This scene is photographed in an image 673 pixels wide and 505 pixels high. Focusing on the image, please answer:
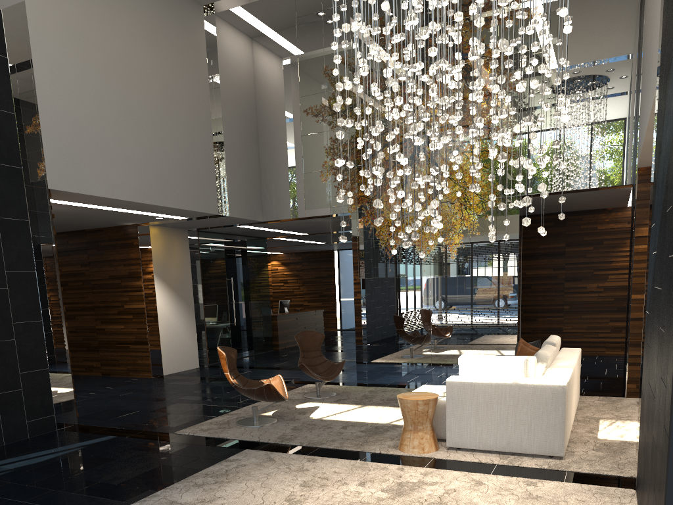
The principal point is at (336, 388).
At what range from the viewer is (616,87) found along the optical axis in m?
7.85

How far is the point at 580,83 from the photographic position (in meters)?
8.02

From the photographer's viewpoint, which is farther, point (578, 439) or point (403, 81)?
point (403, 81)

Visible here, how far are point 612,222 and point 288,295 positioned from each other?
1215cm

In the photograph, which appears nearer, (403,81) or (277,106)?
(403,81)

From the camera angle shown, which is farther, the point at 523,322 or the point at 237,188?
the point at 523,322

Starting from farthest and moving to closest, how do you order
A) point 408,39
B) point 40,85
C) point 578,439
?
point 408,39, point 40,85, point 578,439

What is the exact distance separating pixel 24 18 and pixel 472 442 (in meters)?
6.58

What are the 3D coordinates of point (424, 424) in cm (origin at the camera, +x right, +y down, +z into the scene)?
(81, 33, 523)

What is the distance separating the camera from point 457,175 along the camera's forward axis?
126 inches

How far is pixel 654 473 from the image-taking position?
109 inches

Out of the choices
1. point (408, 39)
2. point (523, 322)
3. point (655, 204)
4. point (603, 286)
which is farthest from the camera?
point (523, 322)

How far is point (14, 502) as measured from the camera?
442 cm

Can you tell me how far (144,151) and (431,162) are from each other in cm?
405

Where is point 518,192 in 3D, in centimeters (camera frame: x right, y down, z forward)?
(276, -298, 862)

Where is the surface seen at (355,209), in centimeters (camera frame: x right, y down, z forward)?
(30, -279, 881)

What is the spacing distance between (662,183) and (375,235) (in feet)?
19.5

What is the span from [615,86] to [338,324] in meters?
13.0

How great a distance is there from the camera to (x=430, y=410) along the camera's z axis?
5196mm

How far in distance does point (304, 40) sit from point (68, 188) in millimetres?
5260

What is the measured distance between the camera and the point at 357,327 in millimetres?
10162

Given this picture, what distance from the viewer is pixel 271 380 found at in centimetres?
688

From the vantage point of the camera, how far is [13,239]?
6192mm
